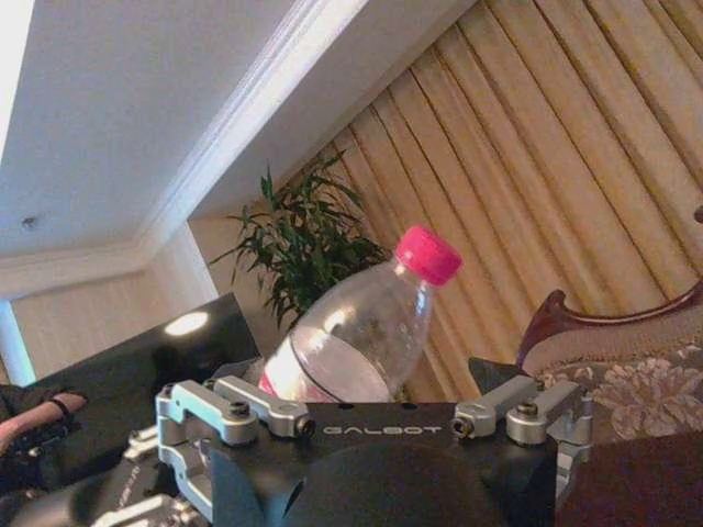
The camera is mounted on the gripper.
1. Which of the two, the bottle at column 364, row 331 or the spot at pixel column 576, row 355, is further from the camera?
the spot at pixel column 576, row 355
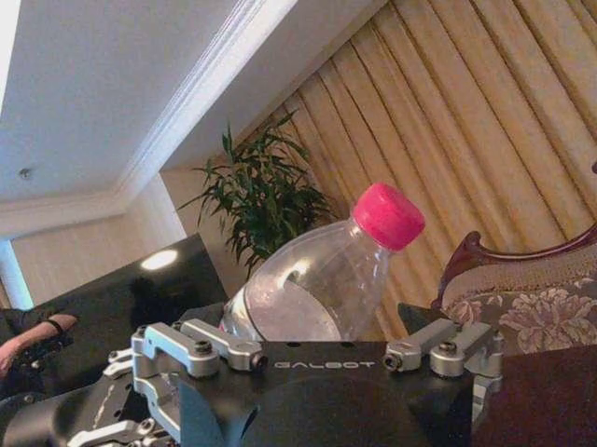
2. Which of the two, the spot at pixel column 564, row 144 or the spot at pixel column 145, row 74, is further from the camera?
the spot at pixel column 145, row 74
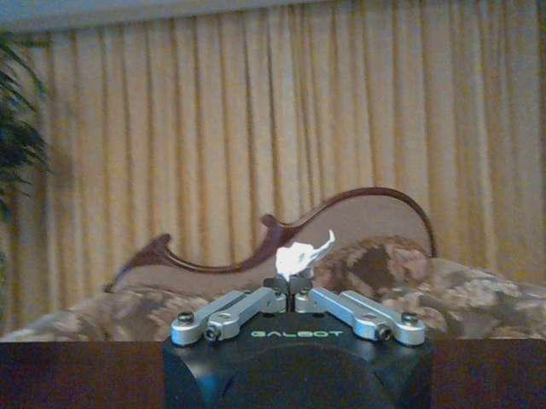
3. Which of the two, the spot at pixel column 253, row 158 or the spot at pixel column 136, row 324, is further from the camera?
the spot at pixel column 253, row 158
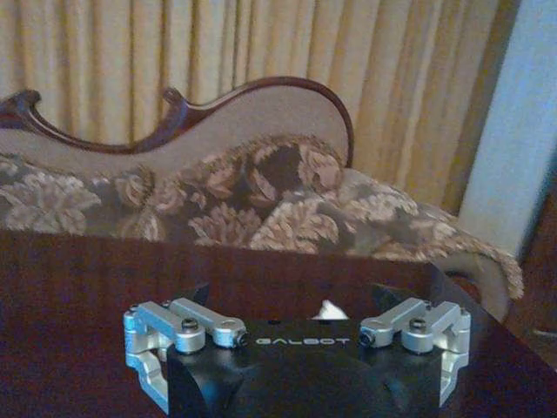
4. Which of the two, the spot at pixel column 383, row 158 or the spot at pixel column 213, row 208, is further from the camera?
the spot at pixel column 383, row 158
